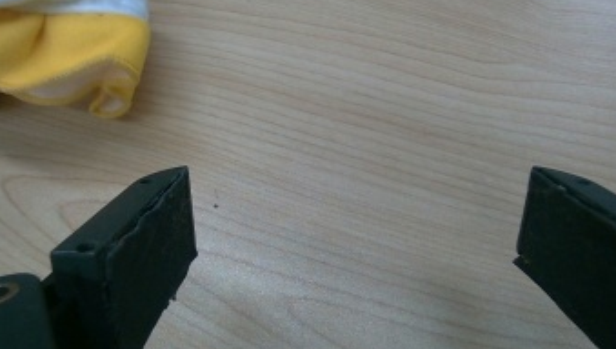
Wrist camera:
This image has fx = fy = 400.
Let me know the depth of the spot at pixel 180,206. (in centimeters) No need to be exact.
9
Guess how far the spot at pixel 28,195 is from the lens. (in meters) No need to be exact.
0.14
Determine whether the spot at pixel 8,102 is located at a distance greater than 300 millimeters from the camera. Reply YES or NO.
NO.
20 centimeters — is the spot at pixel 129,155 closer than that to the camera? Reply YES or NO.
YES.
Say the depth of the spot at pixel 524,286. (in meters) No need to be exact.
0.12
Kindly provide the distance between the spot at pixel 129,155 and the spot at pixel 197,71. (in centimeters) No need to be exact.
5
